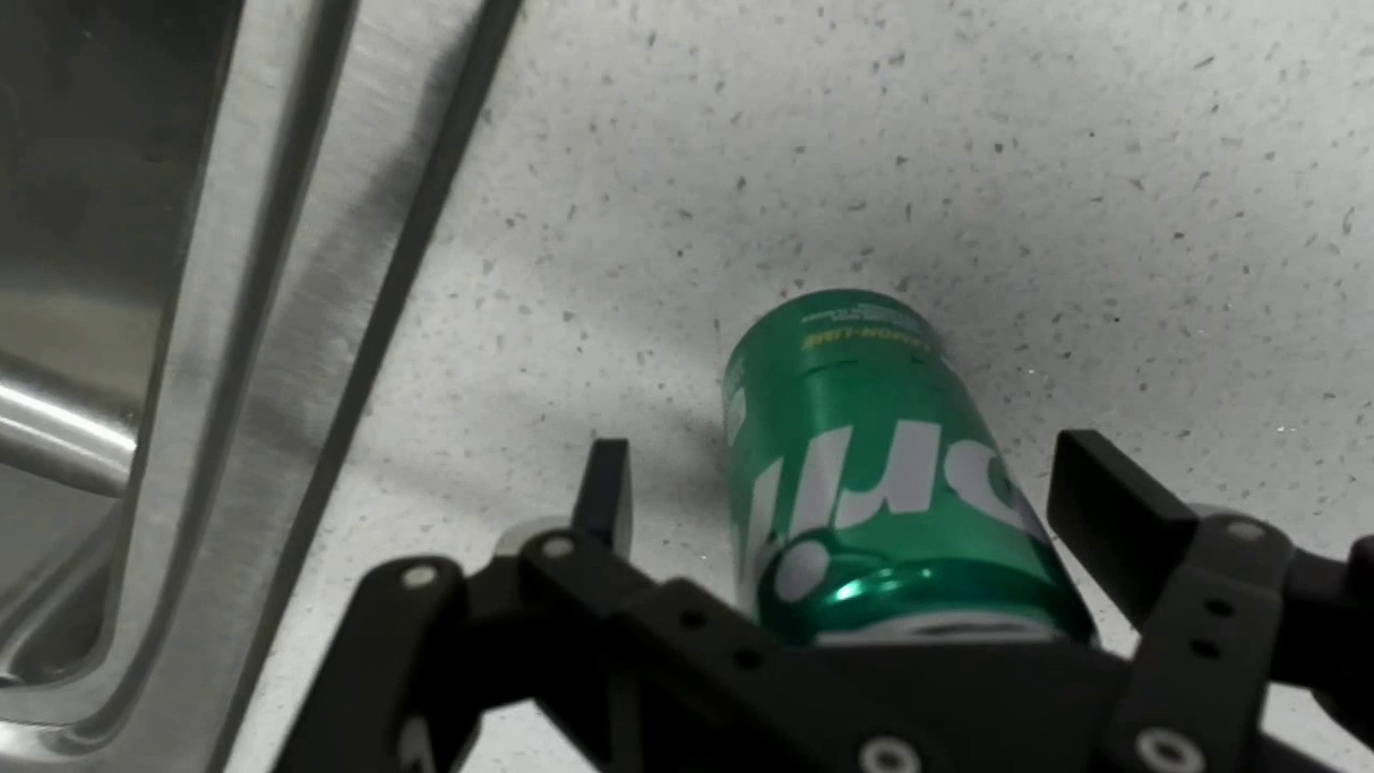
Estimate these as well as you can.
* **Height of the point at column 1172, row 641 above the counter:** 11.9 cm
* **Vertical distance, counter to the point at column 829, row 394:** 4.8 cm
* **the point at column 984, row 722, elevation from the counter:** 12.5 cm
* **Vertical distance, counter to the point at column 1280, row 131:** 0.0 cm
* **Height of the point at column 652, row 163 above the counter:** 0.0 cm
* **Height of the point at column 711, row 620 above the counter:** 11.4 cm
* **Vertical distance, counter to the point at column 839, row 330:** 2.5 cm
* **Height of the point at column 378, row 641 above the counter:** 11.3 cm
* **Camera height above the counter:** 17.5 cm
